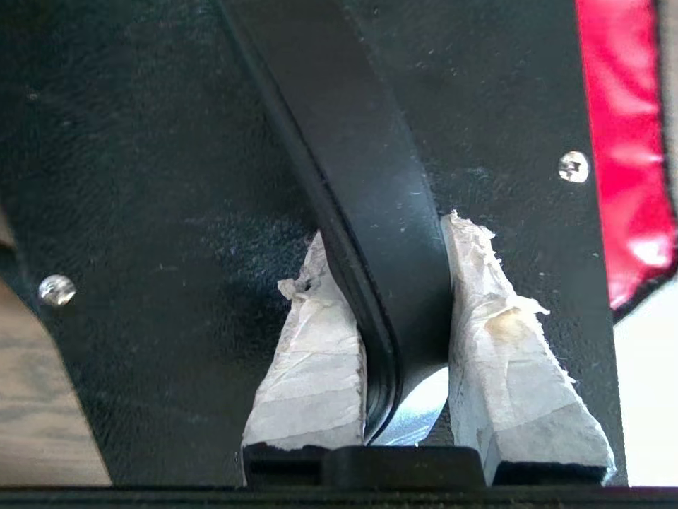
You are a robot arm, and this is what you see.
Has pixel 16,363 got more than 35 inches of space between it and the camera? Reply YES or NO.
NO
From where the camera is, is pixel 9,401 the more distant one compared to pixel 669,454? Reply YES or NO.
NO
How far away does pixel 81,442 sit from the point where this was shot? Answer in inches. Round it.
Close to 15 inches.
What's the distance to pixel 67,425 from the camera position? Answer in inches. Round it.
Around 15 inches.
How far are pixel 46,384 and pixel 669,454 from each other? Answer in inches. Round it.
Somewhere around 23 inches.
